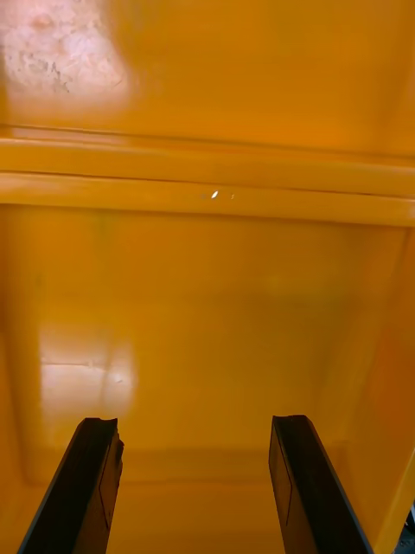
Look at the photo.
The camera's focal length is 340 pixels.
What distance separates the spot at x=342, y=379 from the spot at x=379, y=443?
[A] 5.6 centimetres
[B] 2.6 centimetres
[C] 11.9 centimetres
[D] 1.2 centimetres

[A]

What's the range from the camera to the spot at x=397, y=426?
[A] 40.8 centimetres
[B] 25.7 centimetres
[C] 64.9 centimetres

[B]

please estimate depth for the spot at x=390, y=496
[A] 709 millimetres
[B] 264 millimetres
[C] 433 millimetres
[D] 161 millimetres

[B]

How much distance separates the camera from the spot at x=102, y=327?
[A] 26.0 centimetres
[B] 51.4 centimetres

[A]

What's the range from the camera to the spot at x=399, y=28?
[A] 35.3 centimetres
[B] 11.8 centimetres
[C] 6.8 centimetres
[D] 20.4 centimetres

[D]

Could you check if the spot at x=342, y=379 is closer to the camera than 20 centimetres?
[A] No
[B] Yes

[A]

